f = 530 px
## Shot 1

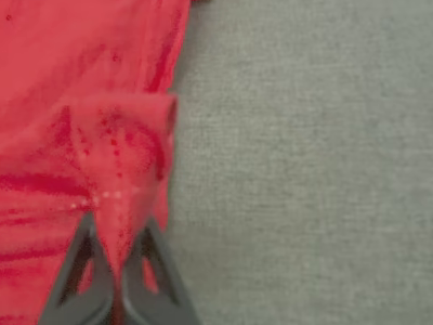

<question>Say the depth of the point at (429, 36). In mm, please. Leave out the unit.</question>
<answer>249</answer>
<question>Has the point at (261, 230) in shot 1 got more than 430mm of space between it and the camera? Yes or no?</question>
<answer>No</answer>
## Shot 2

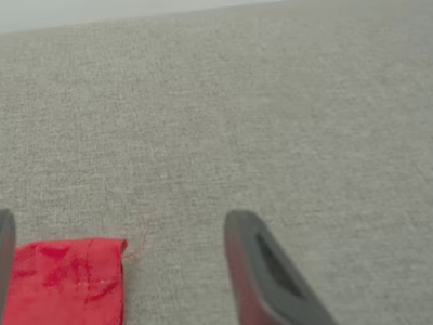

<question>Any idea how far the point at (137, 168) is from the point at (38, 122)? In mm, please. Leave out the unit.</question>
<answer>68</answer>
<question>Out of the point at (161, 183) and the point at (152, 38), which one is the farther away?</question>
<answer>point at (152, 38)</answer>
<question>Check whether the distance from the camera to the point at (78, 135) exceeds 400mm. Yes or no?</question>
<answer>No</answer>
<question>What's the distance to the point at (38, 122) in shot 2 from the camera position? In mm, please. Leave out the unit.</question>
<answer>277</answer>
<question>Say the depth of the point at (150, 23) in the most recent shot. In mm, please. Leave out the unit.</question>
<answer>392</answer>
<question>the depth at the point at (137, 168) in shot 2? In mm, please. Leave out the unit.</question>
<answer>251</answer>
